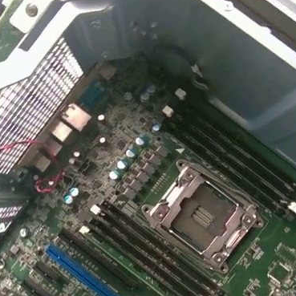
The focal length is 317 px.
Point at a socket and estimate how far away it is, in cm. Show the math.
Position in the image: (202, 216)
Edge pixels: (167, 190), (241, 241)
Size in pixels = √((241 - 167)² + (241 - 190)²) = 90 px
Real size ≈ 8.6 cm
Distance from the camera = focal length × real size / size in pixels = 317 × 8.6 / 90 = 30.3 cm
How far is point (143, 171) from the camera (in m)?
0.31
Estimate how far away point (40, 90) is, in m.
0.24
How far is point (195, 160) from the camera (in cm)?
31.4
